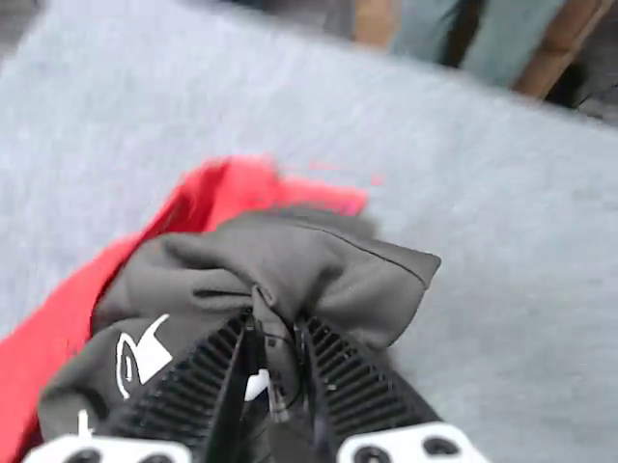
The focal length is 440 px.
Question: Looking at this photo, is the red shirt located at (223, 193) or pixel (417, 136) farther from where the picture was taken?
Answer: Pixel (417, 136).

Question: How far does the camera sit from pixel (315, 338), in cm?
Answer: 10.8 cm.

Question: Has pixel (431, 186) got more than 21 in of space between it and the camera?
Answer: Nope.

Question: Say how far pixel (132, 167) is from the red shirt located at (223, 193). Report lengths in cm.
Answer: 9.9 cm.

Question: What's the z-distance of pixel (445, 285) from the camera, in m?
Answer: 0.310 m.

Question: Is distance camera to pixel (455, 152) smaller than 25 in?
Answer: Yep.

